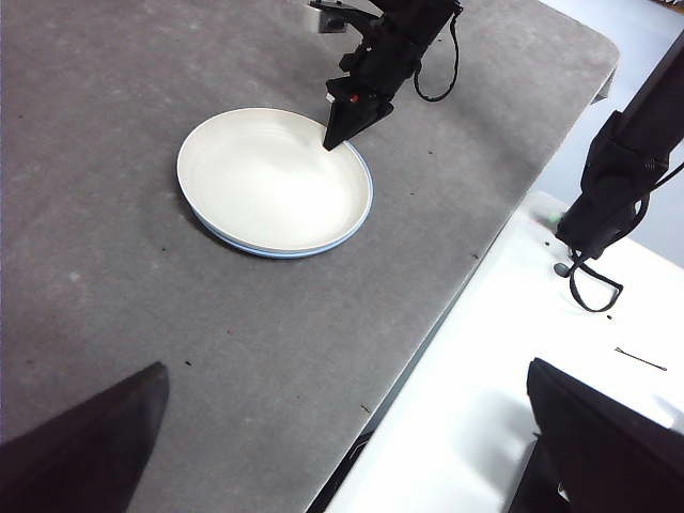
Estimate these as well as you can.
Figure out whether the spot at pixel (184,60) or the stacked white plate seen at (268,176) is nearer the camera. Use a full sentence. Depth-wise, of the stacked white plate seen at (268,176) and the spot at pixel (184,60), the nearer is the stacked white plate seen at (268,176).
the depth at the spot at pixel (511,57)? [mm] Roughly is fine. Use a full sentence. The camera is separated from the spot at pixel (511,57) by 792 millimeters.
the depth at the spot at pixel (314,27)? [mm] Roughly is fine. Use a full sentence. The photo places the spot at pixel (314,27) at a depth of 515 millimeters.
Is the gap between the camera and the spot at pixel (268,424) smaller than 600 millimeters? Yes
